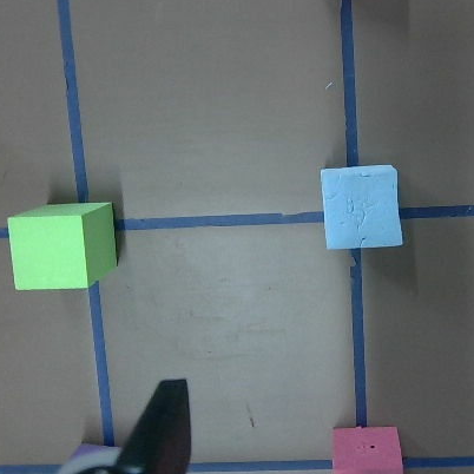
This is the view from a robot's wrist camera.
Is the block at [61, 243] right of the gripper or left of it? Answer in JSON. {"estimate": "left"}
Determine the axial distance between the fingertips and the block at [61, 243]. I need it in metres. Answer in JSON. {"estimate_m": 0.273}
